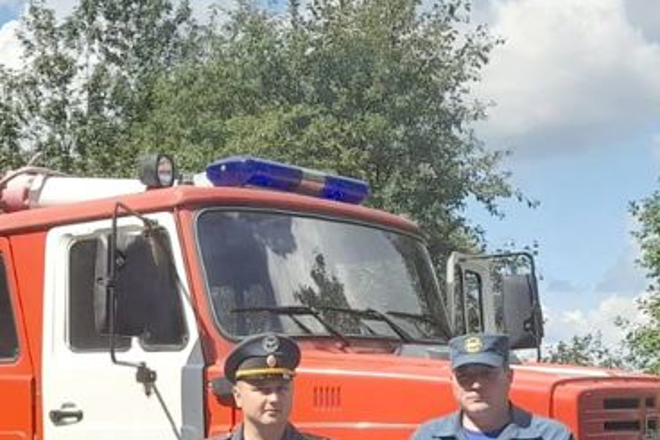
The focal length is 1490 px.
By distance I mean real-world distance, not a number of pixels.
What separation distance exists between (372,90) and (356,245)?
20.8 metres

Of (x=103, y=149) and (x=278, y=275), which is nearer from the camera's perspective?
(x=278, y=275)

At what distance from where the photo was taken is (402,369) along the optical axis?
237 inches

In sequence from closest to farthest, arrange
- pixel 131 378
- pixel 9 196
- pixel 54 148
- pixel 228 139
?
pixel 131 378 → pixel 9 196 → pixel 228 139 → pixel 54 148

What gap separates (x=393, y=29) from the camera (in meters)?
29.1

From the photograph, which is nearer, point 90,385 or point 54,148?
point 90,385

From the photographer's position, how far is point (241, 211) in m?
6.72

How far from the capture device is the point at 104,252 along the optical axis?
252 inches

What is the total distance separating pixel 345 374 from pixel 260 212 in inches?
40.4

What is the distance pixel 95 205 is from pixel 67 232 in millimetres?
206

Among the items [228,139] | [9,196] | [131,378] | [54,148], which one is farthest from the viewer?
[54,148]

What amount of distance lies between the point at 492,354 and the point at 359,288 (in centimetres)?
242

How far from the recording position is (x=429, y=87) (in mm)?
28643

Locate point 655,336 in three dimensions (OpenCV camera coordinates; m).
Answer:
(4.64, 1.67, 21.48)

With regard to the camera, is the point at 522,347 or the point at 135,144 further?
the point at 135,144

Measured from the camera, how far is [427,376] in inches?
233

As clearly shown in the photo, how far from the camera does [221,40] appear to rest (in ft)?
101

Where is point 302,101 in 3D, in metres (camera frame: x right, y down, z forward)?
(-0.54, -2.24, 28.62)

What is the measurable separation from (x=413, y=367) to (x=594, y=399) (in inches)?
29.3

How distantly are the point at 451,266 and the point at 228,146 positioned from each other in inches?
720

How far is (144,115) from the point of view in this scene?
32009mm

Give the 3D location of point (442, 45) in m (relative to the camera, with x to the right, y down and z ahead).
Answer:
(2.15, -3.33, 29.23)

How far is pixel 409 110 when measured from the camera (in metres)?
28.1
